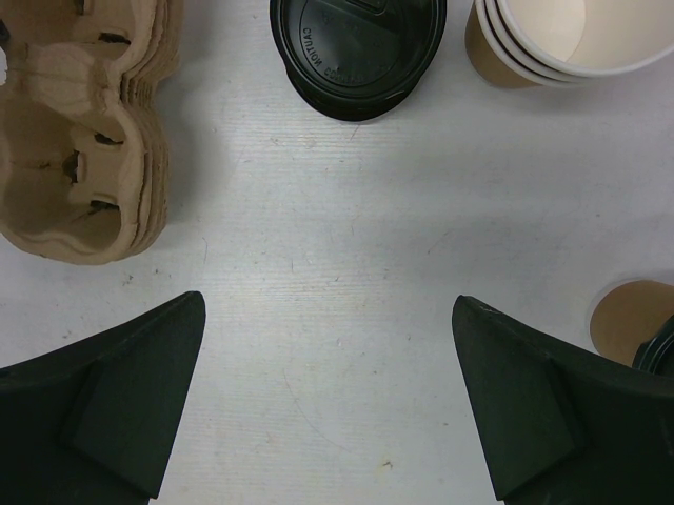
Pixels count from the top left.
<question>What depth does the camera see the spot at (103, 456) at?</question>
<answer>About 3.3 in.</answer>
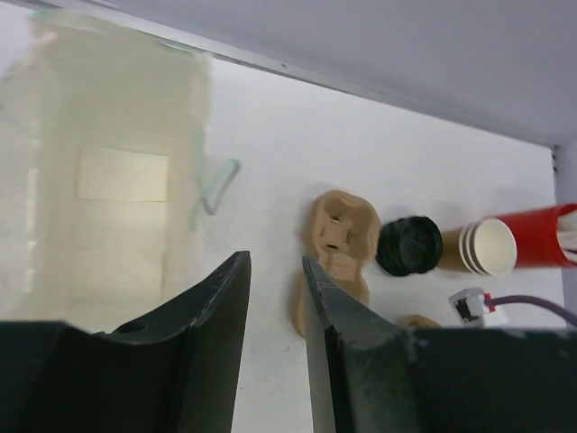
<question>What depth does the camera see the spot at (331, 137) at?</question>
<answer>About 23.8 in.</answer>
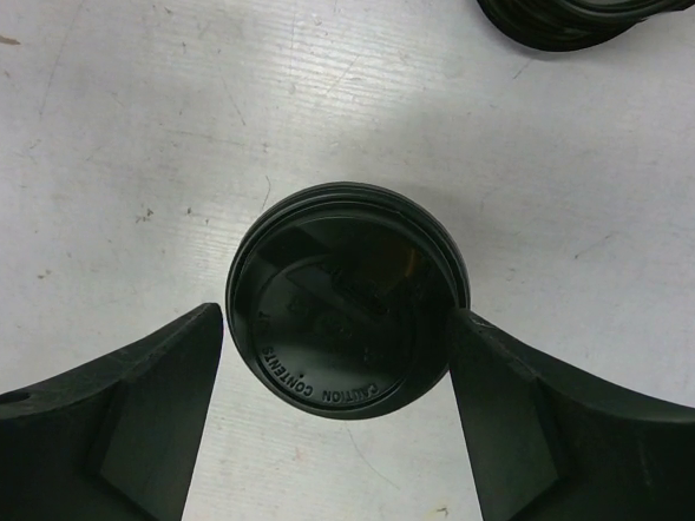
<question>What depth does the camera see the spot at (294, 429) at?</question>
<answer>About 11.6 in.</answer>
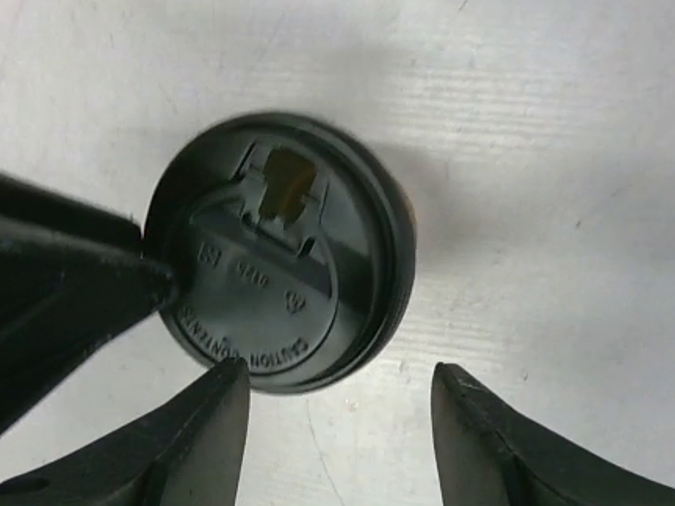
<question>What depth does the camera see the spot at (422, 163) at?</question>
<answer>About 10.5 in.</answer>
